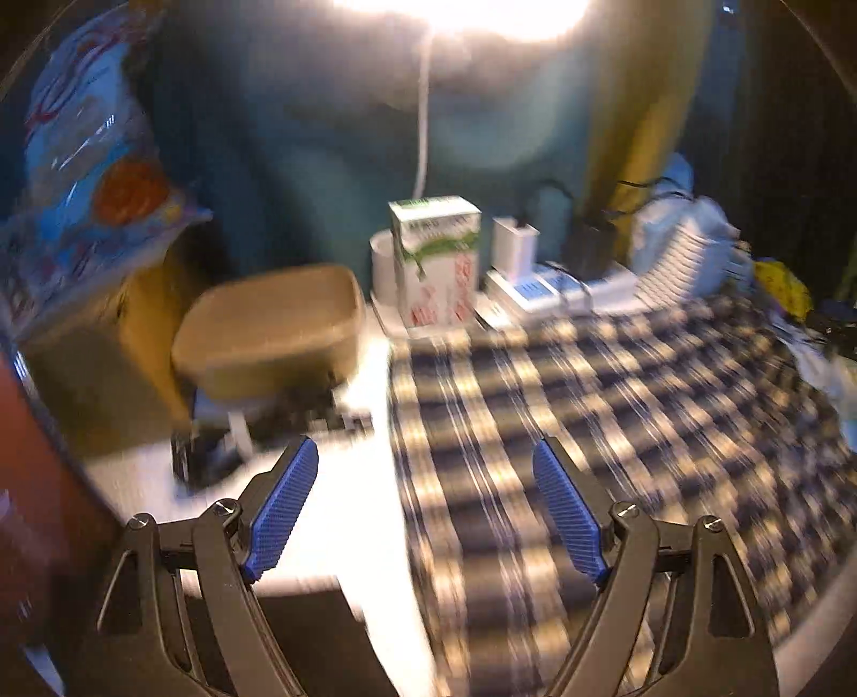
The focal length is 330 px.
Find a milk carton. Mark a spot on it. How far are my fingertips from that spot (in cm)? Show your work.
Where the fingertips would meet: pixel (427, 438), depth ≈ 13.1 cm
Milk carton: pixel (435, 233), depth ≈ 23.7 cm
Forward = object depth − fingertip depth = 23.7 − 13.1 = 10.6 cm
Right of the fingertips ≈ 0.6 cm
Down from the fingertips ≈ -12.5 cm
Total distance = √(forward² + right² + down²) = √(10.6² + 0.6² + (-12.5)²) = 16.4 cm
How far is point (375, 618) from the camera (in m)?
0.13
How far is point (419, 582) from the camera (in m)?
0.15
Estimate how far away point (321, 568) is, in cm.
15.3
